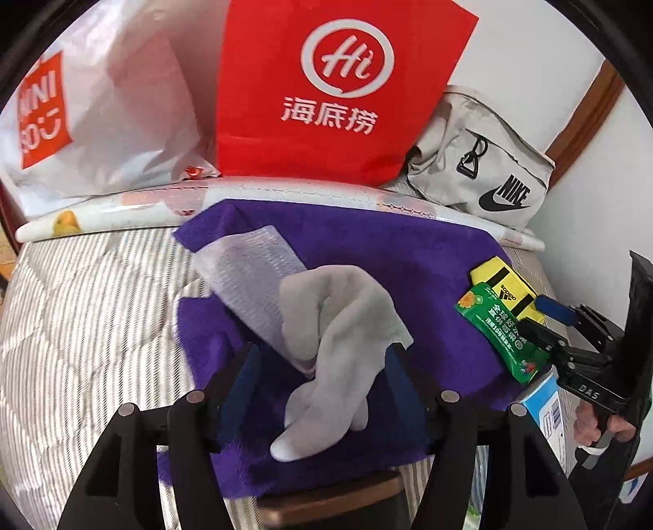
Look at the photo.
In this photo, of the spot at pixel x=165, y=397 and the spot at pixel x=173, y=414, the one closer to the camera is the spot at pixel x=173, y=414.
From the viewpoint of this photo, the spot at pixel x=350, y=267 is 0.13 meters away.
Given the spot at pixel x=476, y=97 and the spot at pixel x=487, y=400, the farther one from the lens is the spot at pixel x=476, y=97.
